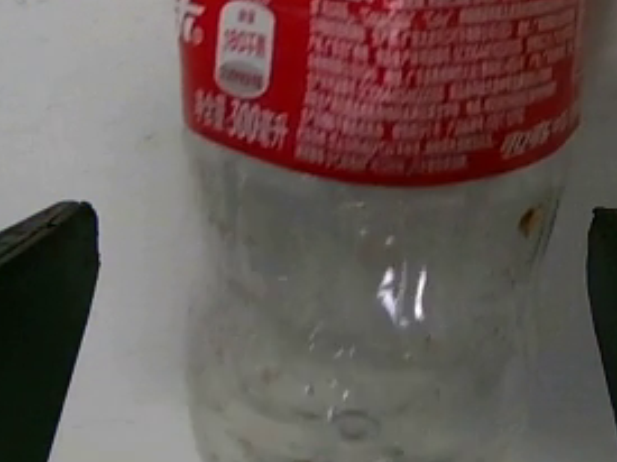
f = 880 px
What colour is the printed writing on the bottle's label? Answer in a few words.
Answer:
White or pale pink
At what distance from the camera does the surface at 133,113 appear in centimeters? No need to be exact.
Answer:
19 cm
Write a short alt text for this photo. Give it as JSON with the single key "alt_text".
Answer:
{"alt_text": "Close-up of a clear plastic bottle with a red label, between two dark gripper jaws against a pale surface."}
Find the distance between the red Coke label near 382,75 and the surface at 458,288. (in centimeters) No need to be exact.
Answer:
3 cm
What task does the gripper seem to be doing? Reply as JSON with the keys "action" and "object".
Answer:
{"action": "moving in to grasp, with the jaws open on either side", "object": "plastic bottle"}
